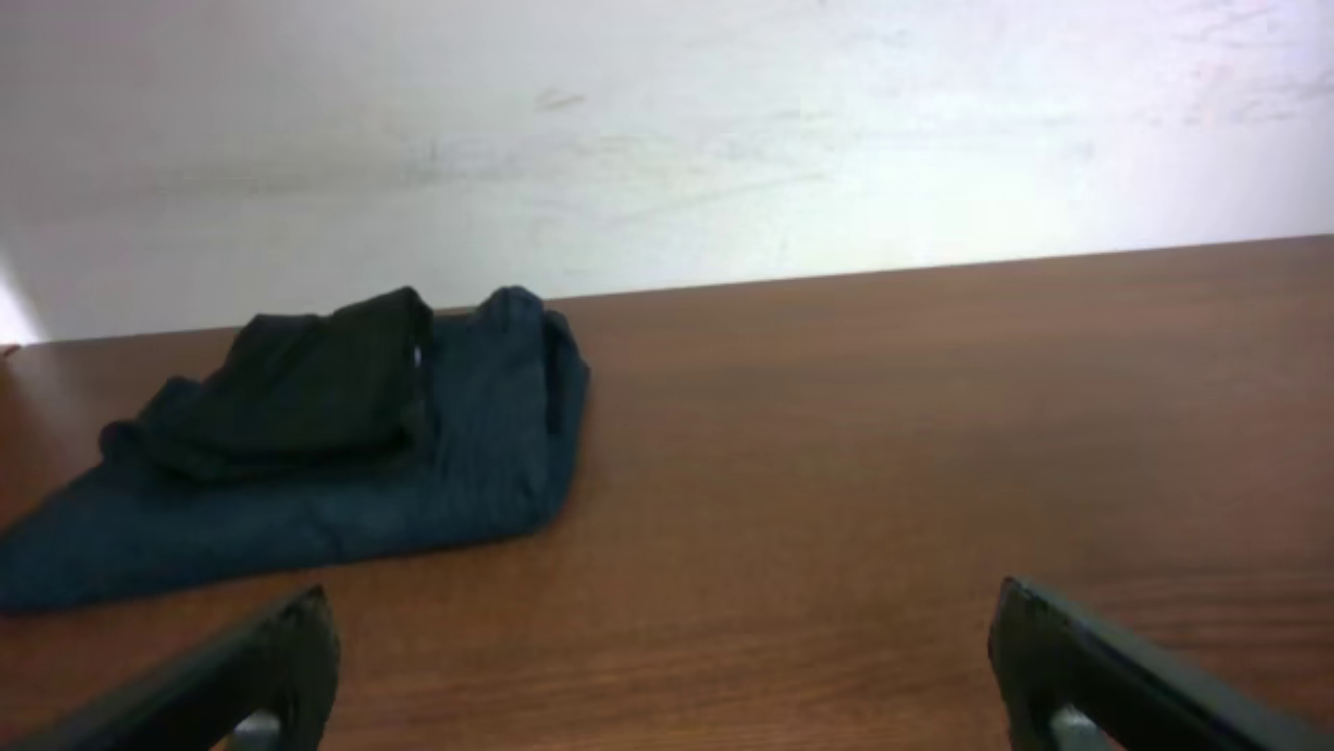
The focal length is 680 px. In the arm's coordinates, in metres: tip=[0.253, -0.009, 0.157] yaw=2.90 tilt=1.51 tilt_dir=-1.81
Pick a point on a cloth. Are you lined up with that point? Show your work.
Cloth: pixel (140, 530)
Where the gripper would land, going straight down: below the image
Error right in the image ≈ -0.262 m
Error up in the image ≈ 0.176 m
Image right, in the arm's axes = (cos(yaw), sin(yaw)) = (cos(2.90), sin(2.90)) = (-0.971, 0.239)
Image up, in the arm's axes = (-sin(yaw), cos(yaw)) = (-0.239, -0.971)
Move = error right × image right + error up × image up = -0.262 × (-0.971, 0.239) + 0.176 × (-0.239, -0.971) = (0.212, -0.234) m
New position = tip + move = (0.253, -0.009) + (0.212, -0.234) = (0.465, -0.243) m
Length of the move = √(0.212² + (-0.234)²) = 0.316 m
Lined up (within 0.02 m)? 0.316 ≥ 0.02, so no
